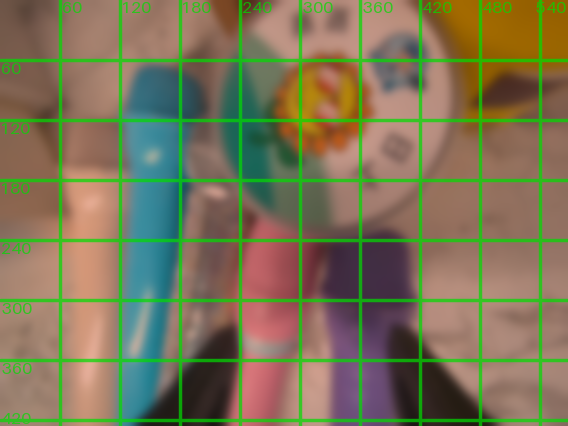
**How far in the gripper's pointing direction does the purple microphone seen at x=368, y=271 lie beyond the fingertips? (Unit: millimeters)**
32 millimeters or so.

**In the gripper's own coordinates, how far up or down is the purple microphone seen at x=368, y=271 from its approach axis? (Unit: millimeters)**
You need 4 millimeters up.

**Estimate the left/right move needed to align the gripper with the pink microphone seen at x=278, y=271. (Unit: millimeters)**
Maybe 15 millimeters to the left.

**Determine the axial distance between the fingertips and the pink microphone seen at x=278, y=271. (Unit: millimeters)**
Roughly 39 millimeters.

